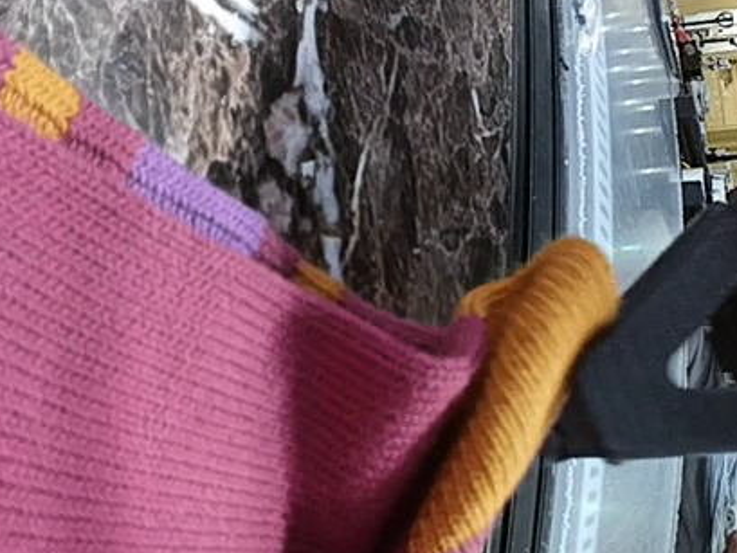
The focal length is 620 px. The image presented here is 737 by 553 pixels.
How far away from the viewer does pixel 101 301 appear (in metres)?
0.065

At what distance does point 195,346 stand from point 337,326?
0.075 ft

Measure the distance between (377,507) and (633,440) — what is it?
4.0 centimetres

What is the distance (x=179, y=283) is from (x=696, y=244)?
0.076m

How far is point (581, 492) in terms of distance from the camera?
22.7 cm

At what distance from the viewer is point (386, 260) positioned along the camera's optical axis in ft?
0.417

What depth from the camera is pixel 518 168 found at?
0.194 metres

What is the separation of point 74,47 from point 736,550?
100.5 centimetres

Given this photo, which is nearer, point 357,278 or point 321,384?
point 321,384

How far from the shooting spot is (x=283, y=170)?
0.336ft

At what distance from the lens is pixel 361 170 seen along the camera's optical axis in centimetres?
12.1

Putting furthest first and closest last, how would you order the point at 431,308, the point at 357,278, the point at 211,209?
the point at 431,308, the point at 357,278, the point at 211,209

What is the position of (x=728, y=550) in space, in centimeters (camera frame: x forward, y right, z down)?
(76.3, 54.5, 41.2)

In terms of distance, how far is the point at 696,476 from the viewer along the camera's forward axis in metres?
0.841

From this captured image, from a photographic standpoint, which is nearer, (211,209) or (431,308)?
(211,209)

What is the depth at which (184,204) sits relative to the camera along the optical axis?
0.078 metres

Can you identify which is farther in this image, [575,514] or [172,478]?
[575,514]

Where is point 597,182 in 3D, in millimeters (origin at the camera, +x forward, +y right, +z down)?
(271, 105, -44)

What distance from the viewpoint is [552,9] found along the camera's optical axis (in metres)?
0.248

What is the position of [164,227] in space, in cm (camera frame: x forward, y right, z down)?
(7.2, -2.5, -0.6)

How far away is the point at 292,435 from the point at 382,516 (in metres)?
0.018

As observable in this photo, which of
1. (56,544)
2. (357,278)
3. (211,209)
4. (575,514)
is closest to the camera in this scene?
(56,544)

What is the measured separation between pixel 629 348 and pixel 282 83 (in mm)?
71
